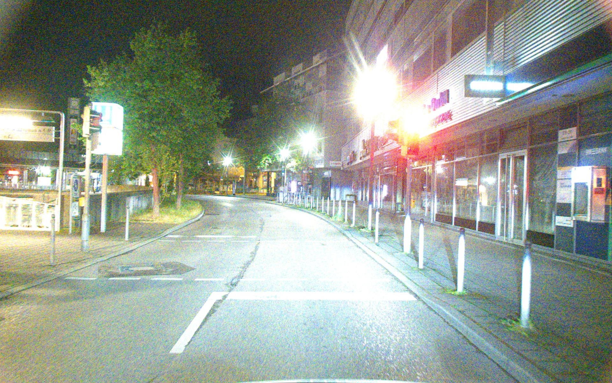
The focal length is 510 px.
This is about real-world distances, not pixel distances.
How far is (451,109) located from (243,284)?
32.1 ft

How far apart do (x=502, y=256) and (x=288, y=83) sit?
186ft

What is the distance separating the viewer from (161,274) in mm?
9102

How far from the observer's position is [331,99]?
177ft

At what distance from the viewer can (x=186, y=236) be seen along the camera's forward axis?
52.4 ft

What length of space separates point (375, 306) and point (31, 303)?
14.8ft

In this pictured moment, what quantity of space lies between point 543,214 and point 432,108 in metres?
5.62

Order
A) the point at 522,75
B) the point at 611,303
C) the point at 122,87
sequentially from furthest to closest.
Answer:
the point at 122,87 > the point at 522,75 > the point at 611,303

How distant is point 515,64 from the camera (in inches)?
439

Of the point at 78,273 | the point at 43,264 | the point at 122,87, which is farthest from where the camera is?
the point at 122,87

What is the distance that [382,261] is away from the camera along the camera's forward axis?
10708 millimetres

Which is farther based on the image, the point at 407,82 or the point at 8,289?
the point at 407,82

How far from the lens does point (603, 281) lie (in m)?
8.38

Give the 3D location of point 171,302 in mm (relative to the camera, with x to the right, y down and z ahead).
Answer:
(-1849, 1442, 6842)

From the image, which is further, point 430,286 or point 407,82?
point 407,82

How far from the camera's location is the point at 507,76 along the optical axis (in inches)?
436

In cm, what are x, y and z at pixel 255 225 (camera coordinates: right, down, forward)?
(-223, 141, 2056)

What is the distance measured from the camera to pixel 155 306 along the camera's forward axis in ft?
21.7

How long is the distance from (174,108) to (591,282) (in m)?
16.5

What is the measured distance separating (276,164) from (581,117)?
45279mm

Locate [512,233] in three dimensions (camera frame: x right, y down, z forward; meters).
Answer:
(5.53, 1.17, 14.11)

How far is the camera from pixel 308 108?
189ft

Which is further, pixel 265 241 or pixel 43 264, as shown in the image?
pixel 265 241
